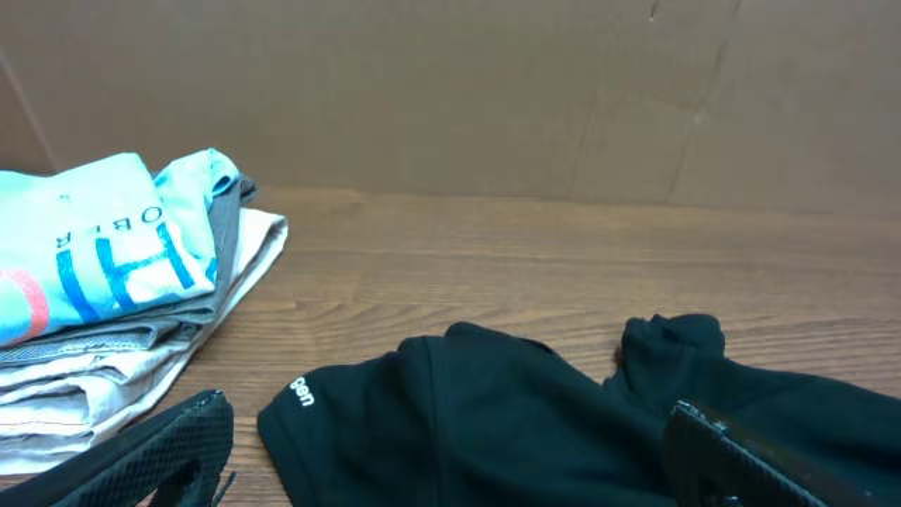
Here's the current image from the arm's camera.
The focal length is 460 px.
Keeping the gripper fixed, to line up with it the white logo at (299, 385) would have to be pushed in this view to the right.
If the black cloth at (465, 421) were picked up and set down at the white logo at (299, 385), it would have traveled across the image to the left.
